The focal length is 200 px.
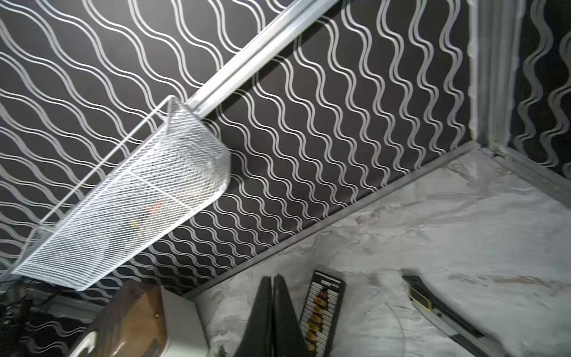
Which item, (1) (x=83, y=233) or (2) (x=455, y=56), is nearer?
(1) (x=83, y=233)

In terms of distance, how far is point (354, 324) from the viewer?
0.362m

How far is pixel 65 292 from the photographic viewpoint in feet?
2.032

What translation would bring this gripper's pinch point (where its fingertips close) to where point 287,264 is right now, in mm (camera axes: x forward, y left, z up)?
(419, -26, -164)

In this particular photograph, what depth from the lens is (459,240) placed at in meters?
0.344

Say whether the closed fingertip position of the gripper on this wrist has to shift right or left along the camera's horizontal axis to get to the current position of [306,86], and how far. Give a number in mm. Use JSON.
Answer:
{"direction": "right", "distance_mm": 50}

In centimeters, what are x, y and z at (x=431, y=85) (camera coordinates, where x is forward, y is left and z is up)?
(36.1, -28.1, 15.2)

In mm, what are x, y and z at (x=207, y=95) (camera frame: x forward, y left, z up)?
(303, 106, 112)

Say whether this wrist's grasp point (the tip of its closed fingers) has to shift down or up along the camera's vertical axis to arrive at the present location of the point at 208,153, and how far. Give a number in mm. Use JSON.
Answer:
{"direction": "up", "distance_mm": 79}

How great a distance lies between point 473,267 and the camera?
315 millimetres

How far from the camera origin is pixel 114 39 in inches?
11.32

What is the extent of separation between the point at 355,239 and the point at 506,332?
233 millimetres

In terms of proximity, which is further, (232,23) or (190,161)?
(232,23)

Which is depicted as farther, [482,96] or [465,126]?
[465,126]

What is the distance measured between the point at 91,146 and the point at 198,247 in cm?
34.6

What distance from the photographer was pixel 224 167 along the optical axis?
303 mm

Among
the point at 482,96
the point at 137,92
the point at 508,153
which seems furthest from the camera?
the point at 508,153

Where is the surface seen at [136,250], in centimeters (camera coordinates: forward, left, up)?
(33.9, 23.8, -11.9)

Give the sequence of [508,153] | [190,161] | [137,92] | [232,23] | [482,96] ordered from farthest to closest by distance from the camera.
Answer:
[508,153]
[482,96]
[137,92]
[232,23]
[190,161]

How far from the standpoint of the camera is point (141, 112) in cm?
35.0

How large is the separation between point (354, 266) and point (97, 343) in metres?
0.556

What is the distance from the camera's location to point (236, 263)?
644 millimetres

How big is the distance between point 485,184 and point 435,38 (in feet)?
0.857

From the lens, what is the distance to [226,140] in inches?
15.57

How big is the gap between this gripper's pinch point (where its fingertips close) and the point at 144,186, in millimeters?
241

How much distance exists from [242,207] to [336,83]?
33.9 centimetres

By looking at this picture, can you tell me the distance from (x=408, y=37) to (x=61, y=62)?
53.1cm
